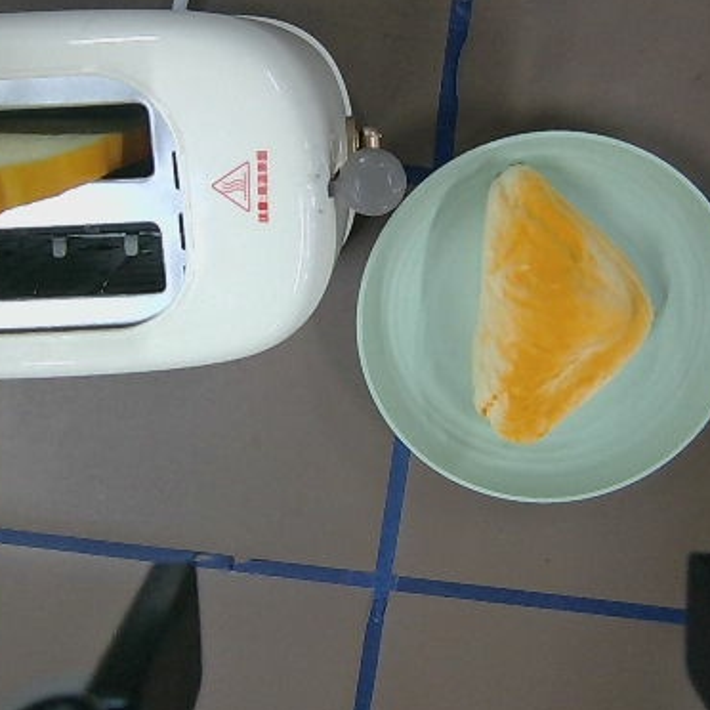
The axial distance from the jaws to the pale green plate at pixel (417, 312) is 310mm.
